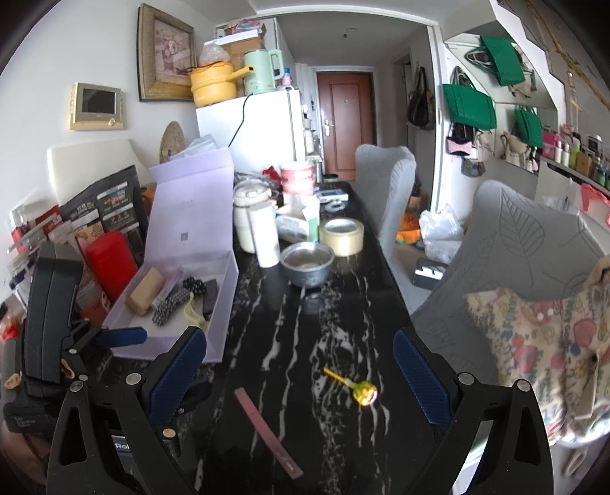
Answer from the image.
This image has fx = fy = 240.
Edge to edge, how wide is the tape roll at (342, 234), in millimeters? roughly 96 millimeters
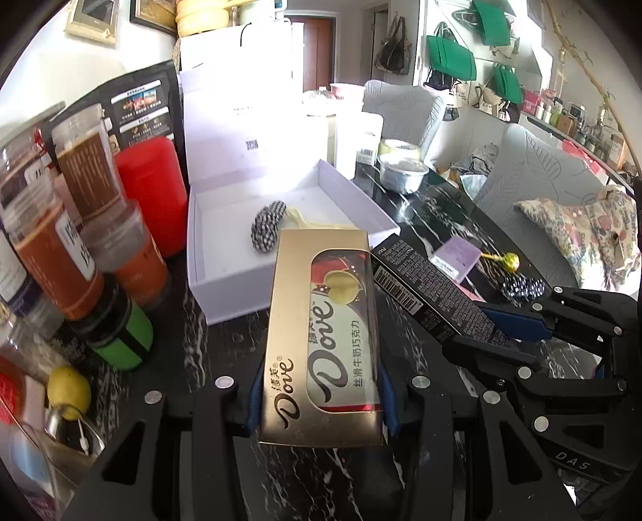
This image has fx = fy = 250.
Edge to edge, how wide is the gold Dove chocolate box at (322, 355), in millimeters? roughly 42 millimeters
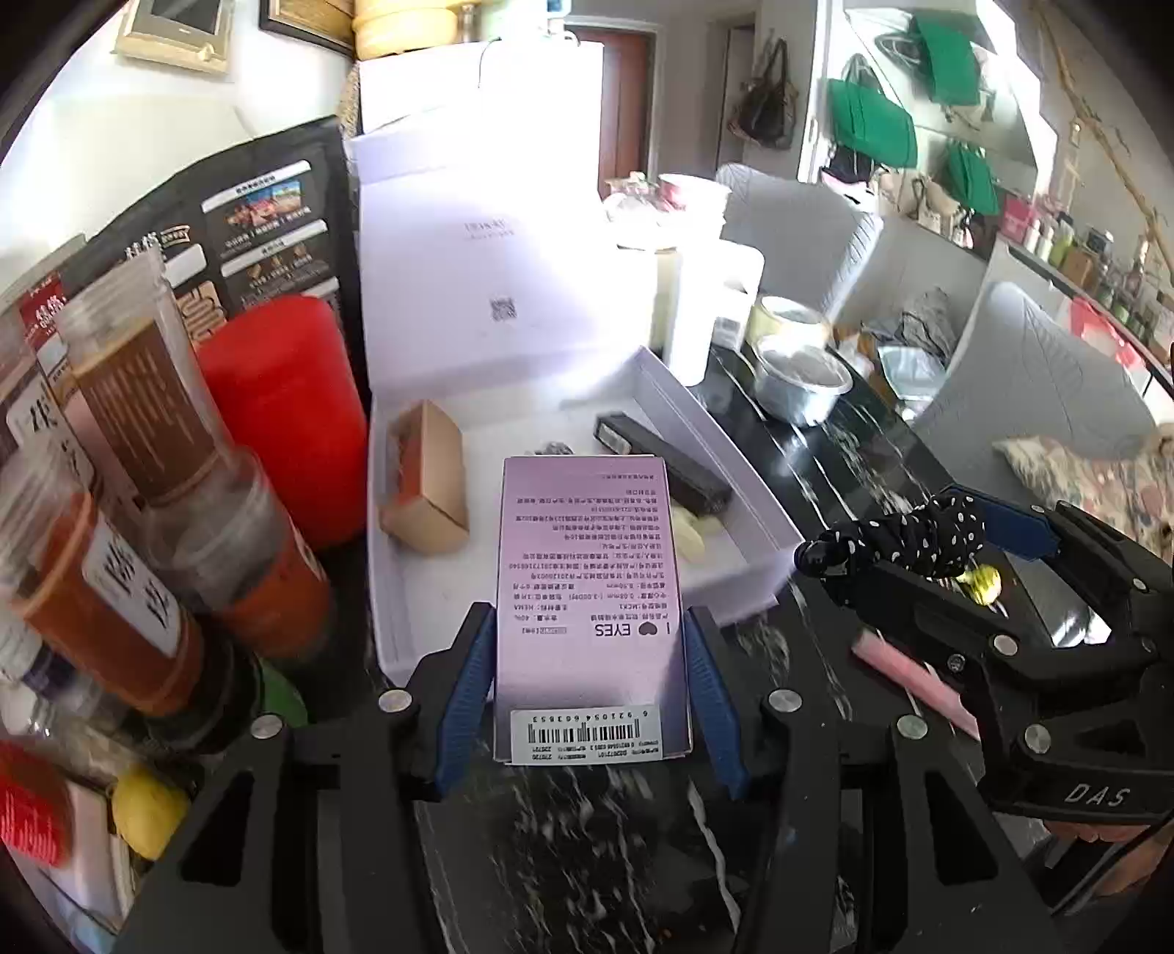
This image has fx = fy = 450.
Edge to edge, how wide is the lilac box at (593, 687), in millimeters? roughly 48 millimeters
